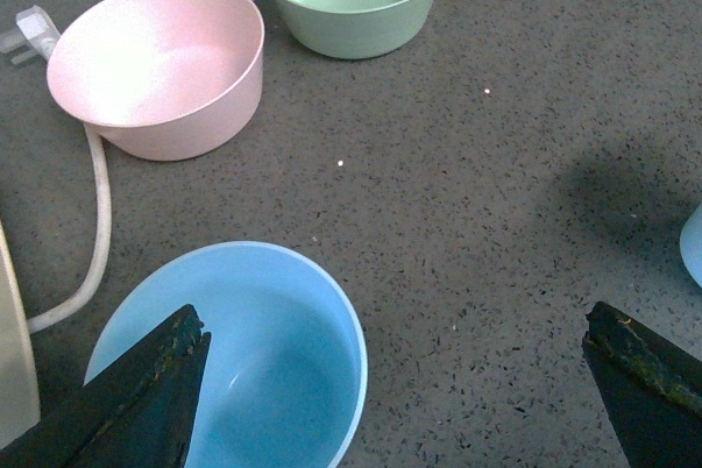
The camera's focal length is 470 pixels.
TCP vertical move in camera frame for the blue cup at <276, 382> = down
the blue cup at <276, 382> lateral side = left
